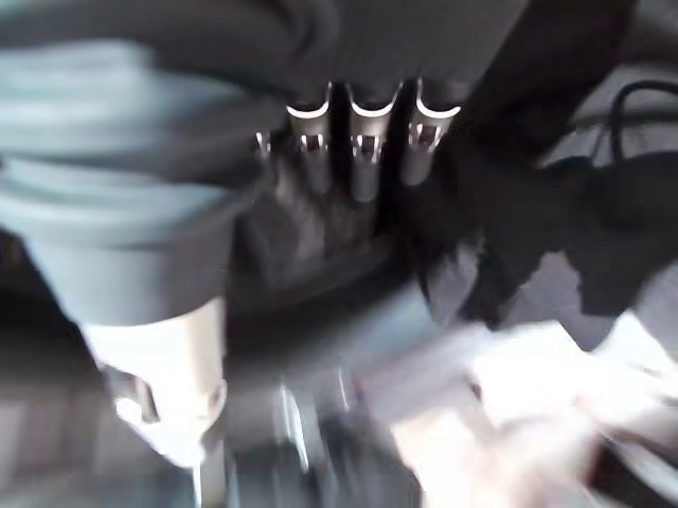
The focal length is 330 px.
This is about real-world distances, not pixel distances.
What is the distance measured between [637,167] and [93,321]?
0.716 ft

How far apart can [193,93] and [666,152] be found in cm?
20.7

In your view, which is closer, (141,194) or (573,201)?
(141,194)

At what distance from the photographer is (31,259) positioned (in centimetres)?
15.4

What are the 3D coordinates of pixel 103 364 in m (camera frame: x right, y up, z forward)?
(-0.051, -0.022, 0.078)

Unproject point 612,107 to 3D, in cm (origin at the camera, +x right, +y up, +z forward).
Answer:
(14.6, 8.2, 16.8)

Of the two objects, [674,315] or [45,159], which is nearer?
[45,159]

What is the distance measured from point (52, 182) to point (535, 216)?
0.625ft

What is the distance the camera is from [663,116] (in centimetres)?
15.9

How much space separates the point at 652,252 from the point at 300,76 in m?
0.175

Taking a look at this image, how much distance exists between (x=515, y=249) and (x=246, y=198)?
158 millimetres

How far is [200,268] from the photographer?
6.8 centimetres

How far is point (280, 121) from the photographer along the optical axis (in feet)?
0.210

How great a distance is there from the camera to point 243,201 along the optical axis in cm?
6.4

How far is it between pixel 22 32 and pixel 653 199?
8.36 inches

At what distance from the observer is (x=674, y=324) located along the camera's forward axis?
0.157 metres

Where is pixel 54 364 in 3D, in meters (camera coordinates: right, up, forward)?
(-0.131, -0.046, 0.164)

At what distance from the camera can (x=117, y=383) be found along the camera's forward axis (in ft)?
0.262

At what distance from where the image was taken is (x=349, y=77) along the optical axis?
6.4 cm

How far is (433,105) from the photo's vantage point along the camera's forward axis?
8.8cm

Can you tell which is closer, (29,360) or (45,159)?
(45,159)
